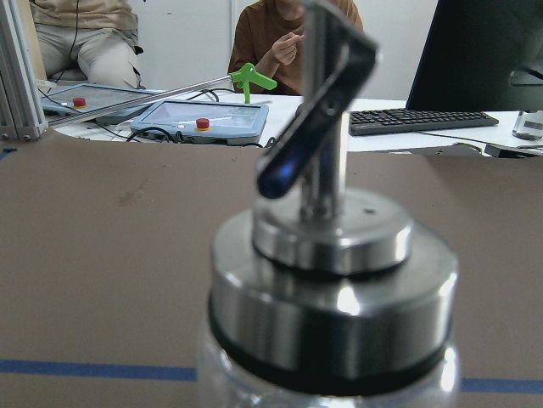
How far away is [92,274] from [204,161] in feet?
0.82

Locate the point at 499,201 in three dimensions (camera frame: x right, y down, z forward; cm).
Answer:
(28.5, -0.2, 49.3)

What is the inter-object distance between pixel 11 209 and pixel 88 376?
261 mm

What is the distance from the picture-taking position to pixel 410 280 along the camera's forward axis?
0.589ft

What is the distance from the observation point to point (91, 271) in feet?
1.15

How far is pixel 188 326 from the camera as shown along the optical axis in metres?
0.30

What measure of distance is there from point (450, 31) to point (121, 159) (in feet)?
1.77

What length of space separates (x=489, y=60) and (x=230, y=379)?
2.251 feet

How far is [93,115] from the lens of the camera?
2.916ft

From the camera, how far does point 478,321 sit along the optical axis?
0.32 meters

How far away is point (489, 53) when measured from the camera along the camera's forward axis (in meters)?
0.65

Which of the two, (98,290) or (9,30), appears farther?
(9,30)

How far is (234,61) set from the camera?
4.969 ft

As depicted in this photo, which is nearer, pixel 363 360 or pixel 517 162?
pixel 363 360

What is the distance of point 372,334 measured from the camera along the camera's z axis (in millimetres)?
162

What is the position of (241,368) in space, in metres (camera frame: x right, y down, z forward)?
(-0.015, 0.077, 0.184)

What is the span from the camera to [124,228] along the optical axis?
0.41 m

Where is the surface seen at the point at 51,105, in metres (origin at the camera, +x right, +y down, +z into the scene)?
(-0.543, -0.238, 0.961)

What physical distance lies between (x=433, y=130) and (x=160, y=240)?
84.9cm

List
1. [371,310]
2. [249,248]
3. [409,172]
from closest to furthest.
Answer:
[371,310] < [249,248] < [409,172]

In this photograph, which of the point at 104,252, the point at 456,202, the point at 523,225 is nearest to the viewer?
the point at 104,252

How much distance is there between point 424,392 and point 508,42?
65.2cm

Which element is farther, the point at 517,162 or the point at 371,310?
the point at 517,162
